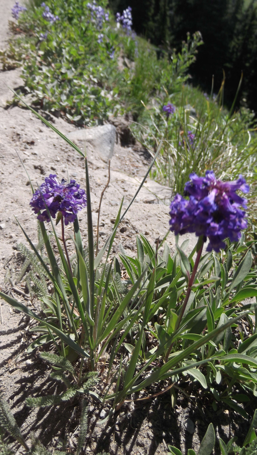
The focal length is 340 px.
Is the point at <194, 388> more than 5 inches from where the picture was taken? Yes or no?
yes

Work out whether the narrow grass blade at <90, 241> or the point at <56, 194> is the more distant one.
point at <56, 194>

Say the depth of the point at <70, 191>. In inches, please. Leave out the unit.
8.5

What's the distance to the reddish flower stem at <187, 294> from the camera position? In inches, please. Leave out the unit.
7.3

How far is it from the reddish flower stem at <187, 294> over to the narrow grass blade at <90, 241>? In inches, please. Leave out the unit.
2.3

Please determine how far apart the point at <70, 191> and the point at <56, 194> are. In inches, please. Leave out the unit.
0.4

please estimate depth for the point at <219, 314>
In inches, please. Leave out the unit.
9.1

